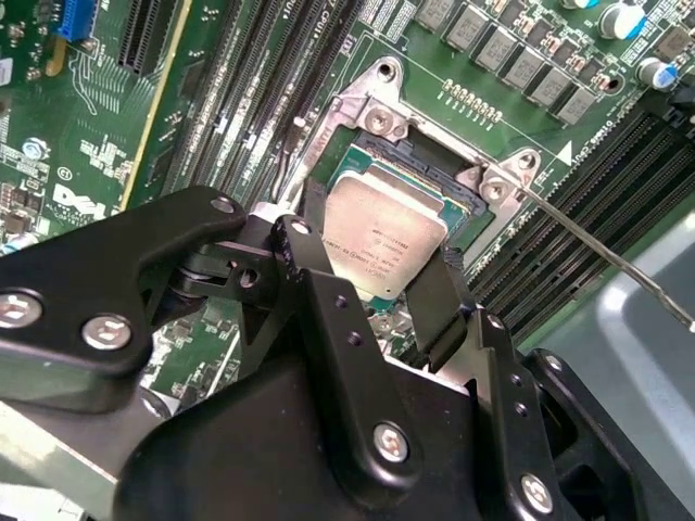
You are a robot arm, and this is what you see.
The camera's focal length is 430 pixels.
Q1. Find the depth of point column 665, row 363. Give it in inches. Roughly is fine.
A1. Its depth is about 6 inches.

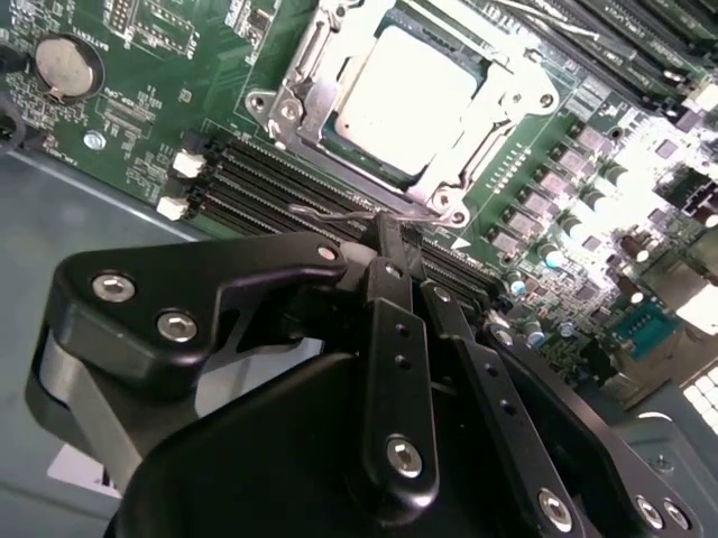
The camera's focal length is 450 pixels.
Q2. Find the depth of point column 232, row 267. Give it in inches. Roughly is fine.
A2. Its depth is about 4 inches.

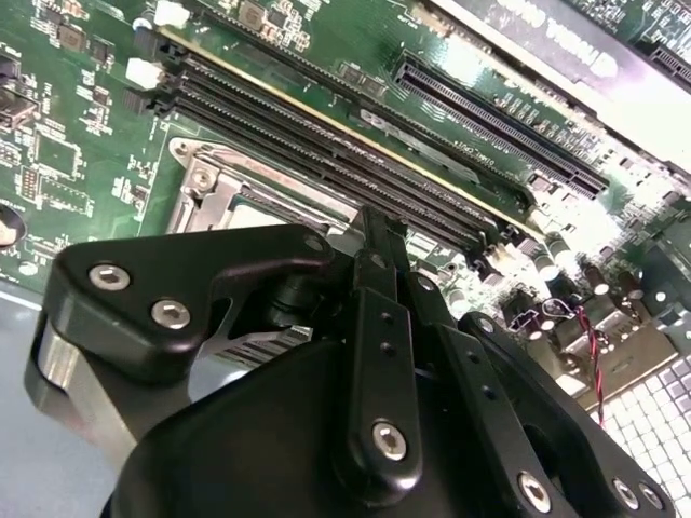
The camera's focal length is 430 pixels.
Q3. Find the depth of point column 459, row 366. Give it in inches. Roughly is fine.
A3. Its depth is about 3 inches.

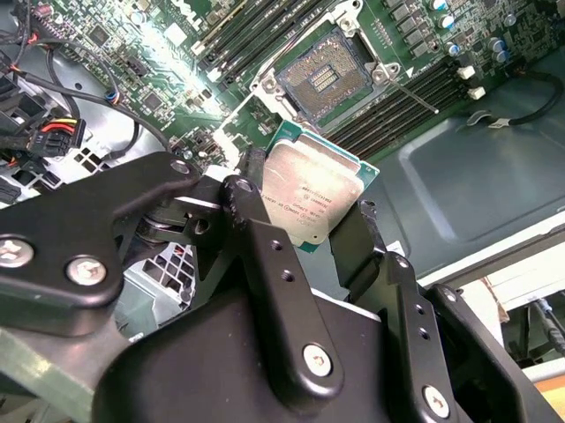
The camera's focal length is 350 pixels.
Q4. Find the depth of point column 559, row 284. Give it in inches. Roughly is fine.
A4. Its depth is about 17 inches.

